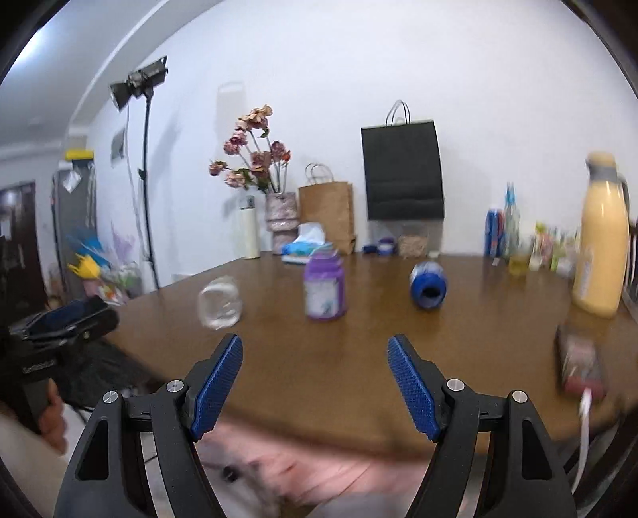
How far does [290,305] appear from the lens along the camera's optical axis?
0.443 m

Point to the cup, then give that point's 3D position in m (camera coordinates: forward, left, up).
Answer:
(220,303), at (0.359, 0.148, -0.051)

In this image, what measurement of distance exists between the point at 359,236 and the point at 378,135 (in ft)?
1.278

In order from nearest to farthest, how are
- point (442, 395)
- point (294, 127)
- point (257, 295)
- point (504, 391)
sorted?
point (442, 395) < point (504, 391) < point (257, 295) < point (294, 127)

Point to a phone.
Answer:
[580,362]

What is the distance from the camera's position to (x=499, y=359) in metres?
0.215

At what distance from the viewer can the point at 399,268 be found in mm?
649

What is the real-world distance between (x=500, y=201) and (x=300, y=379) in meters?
0.899

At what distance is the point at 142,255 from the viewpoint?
1546 millimetres

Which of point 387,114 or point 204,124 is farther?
point 204,124

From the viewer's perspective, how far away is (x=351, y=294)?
0.482m

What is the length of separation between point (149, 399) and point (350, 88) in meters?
1.061

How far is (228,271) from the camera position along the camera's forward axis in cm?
73.7

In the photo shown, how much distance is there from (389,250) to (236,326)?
63.9 centimetres

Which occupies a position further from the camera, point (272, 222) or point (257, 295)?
point (272, 222)

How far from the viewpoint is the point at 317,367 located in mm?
258

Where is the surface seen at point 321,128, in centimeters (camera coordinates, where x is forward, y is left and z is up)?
(86.1, -2.5, 56.9)

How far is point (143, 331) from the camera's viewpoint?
34.1 centimetres

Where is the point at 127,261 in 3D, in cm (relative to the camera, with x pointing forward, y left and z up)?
(168.1, 164.5, 7.5)
